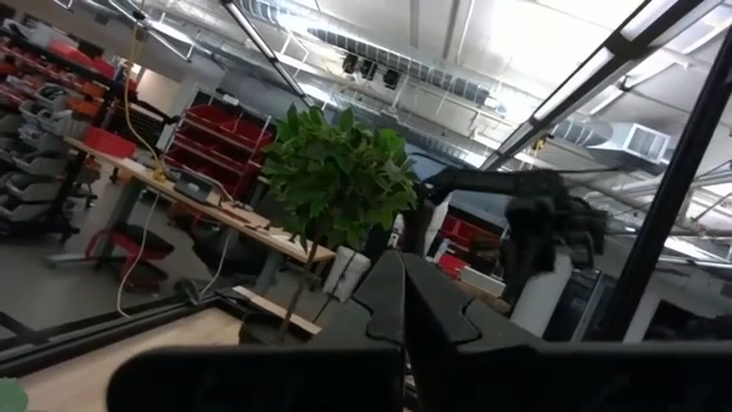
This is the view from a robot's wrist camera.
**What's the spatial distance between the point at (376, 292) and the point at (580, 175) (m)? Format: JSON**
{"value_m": 4.81}

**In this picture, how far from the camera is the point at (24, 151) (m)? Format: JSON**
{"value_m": 2.62}

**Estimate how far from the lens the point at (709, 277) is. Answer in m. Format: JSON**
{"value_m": 4.40}

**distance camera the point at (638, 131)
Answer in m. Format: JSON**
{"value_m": 3.03}

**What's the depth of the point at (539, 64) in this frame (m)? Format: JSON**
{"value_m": 3.35}

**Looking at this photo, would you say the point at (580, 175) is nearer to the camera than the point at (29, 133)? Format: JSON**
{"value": false}

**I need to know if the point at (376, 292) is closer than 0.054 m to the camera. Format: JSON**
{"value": false}

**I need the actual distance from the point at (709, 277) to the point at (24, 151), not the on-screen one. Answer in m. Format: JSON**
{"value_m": 6.90}

